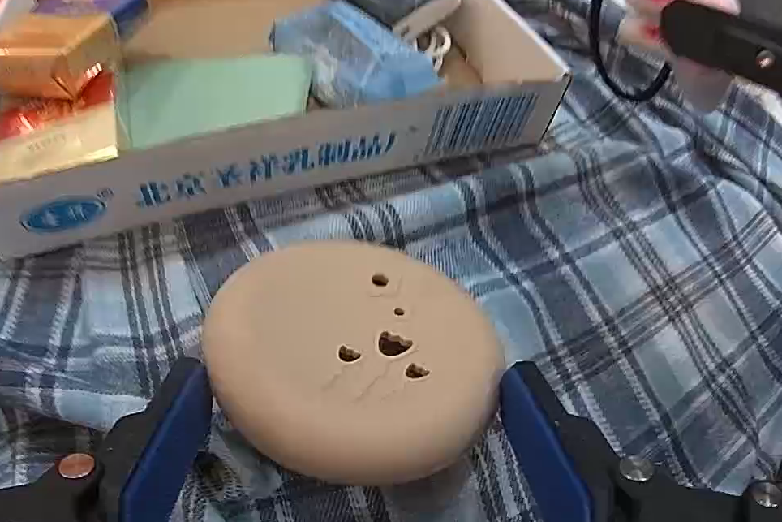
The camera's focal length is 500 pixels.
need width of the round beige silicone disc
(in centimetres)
7.0
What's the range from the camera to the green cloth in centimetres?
19.9
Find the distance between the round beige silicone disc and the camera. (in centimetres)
10.8
